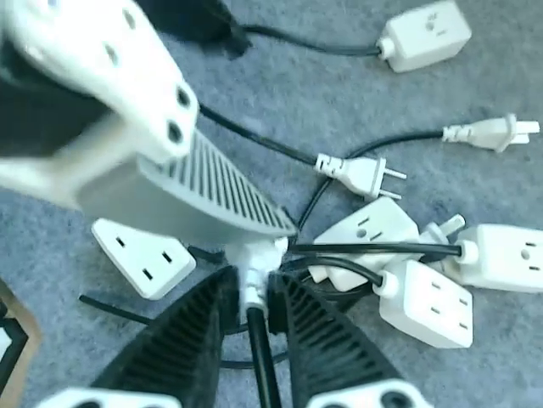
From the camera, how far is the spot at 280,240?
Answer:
12.9cm.
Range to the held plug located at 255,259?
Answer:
12.7cm.
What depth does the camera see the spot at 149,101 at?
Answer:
7.0cm.
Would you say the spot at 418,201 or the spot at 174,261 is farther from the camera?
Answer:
The spot at 418,201.
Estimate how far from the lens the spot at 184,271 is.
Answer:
18.9cm.
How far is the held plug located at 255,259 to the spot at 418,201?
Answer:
13.5cm.
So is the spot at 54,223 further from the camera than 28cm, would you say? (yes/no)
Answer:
No.
